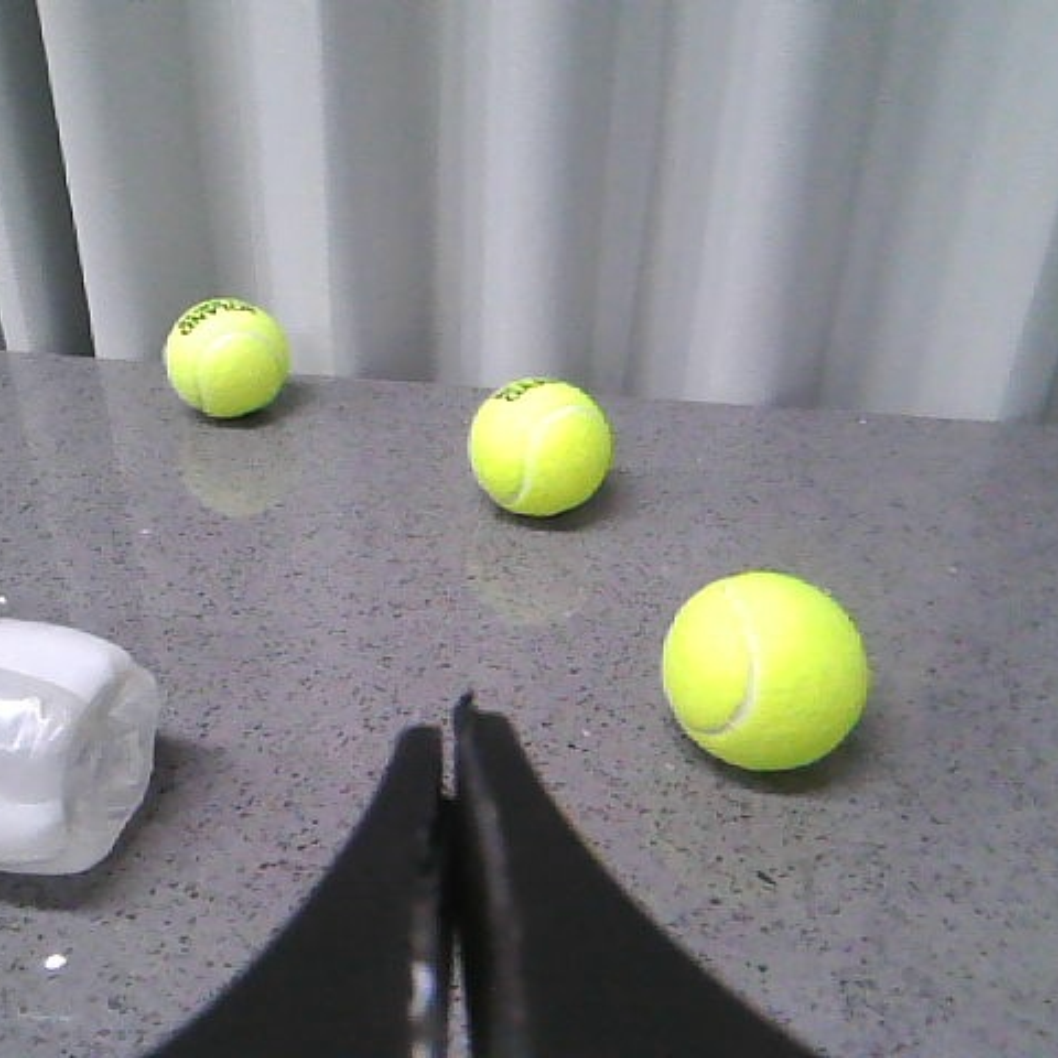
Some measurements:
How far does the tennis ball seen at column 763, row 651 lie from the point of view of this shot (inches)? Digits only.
13.5
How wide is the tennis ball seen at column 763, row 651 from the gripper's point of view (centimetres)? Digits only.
6.5
